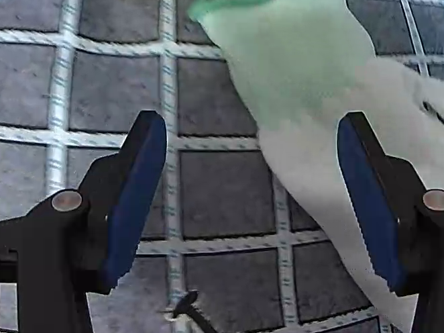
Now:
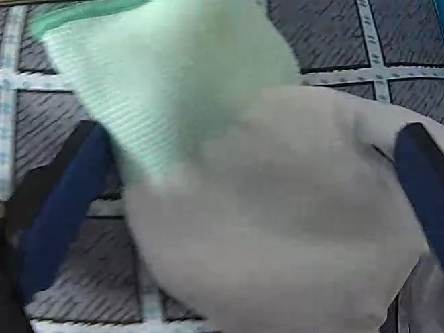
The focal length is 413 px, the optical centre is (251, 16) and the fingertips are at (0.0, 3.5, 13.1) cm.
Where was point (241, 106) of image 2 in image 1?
[344, 74]
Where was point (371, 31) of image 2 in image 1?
[414, 29]
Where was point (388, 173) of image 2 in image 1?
[437, 119]
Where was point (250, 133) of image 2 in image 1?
[350, 88]
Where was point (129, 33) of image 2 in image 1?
[264, 19]
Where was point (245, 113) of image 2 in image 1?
[347, 79]
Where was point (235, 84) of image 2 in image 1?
[339, 59]
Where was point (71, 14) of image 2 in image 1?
[217, 3]
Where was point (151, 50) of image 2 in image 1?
[282, 32]
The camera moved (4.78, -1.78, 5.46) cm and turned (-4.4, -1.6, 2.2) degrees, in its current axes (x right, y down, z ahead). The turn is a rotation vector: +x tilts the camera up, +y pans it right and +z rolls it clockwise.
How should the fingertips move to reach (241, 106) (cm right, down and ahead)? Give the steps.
Same point in image 1: (344, 74)
Lens distortion: small
With the camera's turn undone = (344, 74) rotated by (4.4, 1.6, -2.2) degrees = (357, 38)
Shift in x = 357 - 241 = 116 px
Pixels from centre = 357 - 251 = 106 px
Depth = (focal length * move right - pixels from centre * move ahead) / shift = (413 * 4.78 - 106 * 5.46) / 116 = (1974.14 - 578.76) / 116 = 1395.38 / 116 = 12.0 cm
Right of the camera = (x - centre x) * depth / focal length = (241 - 251) * 12.0 / 413 = -0.3 cm
Down from the camera = (y - centre y) * depth / focal length = (106 - 16) * 12.0 / 413 = 2.6 cm
Offset = (right, down, depth) - fingertips = (-0.3, 2.6, 12.0) - (0.0, 3.5, 13.1) = (-0.3, -0.9, -1.1) cm
Would closing now pinch that exact spot? maybe
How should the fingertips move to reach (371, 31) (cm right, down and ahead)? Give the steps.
Same point in image 1: (414, 29)
Lens distortion: too large to triangulate
Estimated depth ~ 15.4 cm
Right of the camera = (x - centre x) * depth / focal length = (371 - 251) * 15.4 / 413 = 4.5 cm
Down from the camera = (y - centre y) * depth / focal length = (31 - 16) * 15.4 / 413 = 0.6 cm
Offset = (right, down, depth) - fingertips = (4.5, 0.6, 15.4) - (0.0, 3.5, 13.1) = (4.5, -2.9, 2.3) cm
Would closing now pinch that exact spot? no
